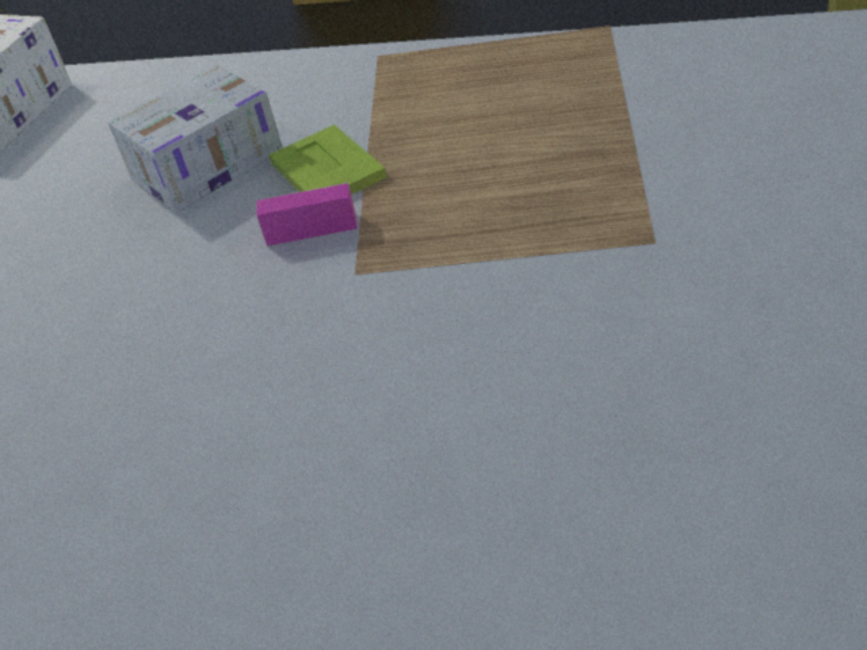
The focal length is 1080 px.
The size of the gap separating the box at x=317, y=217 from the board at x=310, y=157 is 0.015 meters.
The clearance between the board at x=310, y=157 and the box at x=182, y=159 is 0.009 meters.
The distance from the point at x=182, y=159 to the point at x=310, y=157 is 0.122 meters.
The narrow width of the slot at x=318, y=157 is 0.023 meters.
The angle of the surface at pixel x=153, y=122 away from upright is 90°.
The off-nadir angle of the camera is 47°.
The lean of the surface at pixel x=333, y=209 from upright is 0°.
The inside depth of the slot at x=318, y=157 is 0.003 meters.
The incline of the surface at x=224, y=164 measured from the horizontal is 90°.
